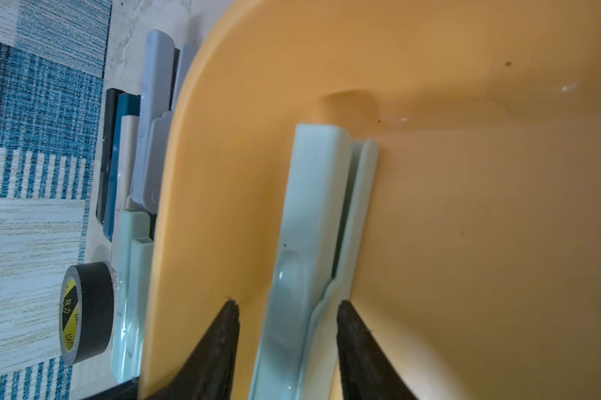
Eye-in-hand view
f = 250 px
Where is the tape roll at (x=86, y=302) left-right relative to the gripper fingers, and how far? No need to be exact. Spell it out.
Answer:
left by two hundred thirty-five millimetres
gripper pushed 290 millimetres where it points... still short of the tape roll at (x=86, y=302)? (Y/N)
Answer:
N
